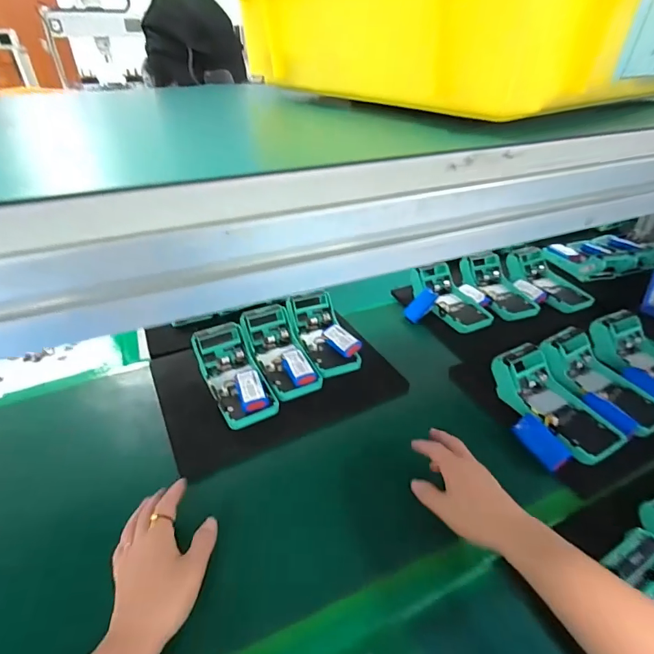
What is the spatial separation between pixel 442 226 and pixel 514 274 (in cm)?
72.8

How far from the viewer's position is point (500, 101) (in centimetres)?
22.6

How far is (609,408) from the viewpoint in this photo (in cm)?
54.5

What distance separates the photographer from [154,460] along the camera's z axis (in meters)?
0.707

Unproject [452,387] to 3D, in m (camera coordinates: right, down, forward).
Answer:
(0.197, 0.094, 0.637)

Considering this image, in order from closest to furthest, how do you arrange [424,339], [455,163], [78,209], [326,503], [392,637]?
[78,209] < [455,163] < [392,637] < [326,503] < [424,339]

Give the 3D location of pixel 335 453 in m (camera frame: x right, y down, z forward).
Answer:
(0.012, 0.177, 0.570)

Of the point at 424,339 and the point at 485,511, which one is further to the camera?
the point at 424,339

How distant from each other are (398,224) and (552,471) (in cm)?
43.7

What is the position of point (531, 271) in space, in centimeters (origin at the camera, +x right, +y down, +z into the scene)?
(43.4, -11.8, 86.1)

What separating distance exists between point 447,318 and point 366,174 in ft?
1.940

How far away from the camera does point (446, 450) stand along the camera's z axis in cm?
45.7

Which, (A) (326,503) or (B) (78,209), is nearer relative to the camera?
(B) (78,209)

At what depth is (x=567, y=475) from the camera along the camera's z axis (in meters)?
0.498

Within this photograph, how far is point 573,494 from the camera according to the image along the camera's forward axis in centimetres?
49.4

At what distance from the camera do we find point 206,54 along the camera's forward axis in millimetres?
676

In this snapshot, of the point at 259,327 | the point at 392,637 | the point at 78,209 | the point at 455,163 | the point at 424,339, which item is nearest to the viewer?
the point at 78,209

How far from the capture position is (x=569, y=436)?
52.6cm

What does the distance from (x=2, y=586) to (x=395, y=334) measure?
691 mm

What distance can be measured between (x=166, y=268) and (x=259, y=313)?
0.501 metres

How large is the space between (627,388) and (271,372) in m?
0.527

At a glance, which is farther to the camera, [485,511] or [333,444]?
[333,444]

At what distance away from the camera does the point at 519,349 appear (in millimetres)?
591
